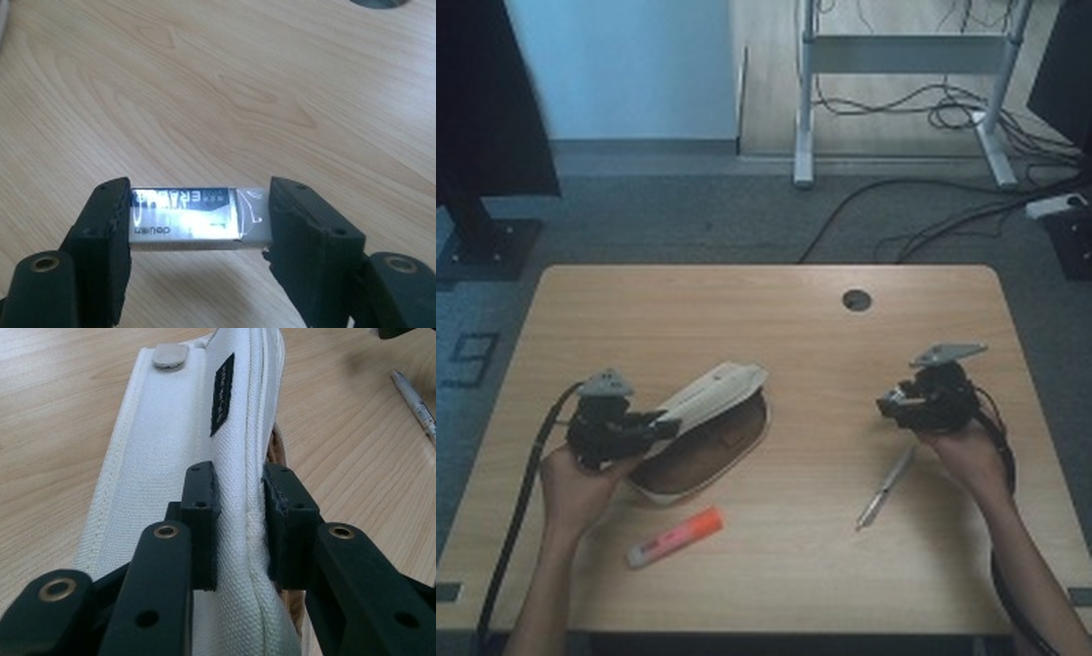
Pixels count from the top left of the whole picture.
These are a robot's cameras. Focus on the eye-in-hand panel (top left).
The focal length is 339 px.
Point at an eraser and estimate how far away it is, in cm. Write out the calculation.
Pixel: (189, 218)
Opposite edges: (199, 189), (201, 249)
Apparent size = sqrt((201 - 199)**2 + (249 - 189)**2) = 60 px
Real size ~ 1.6 cm
Distance from the camera = focal length * real size / apparent size = 339 * 1.6 / 60 = 9.0 cm
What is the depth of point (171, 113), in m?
0.189
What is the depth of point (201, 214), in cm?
9.1
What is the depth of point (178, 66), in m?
0.206
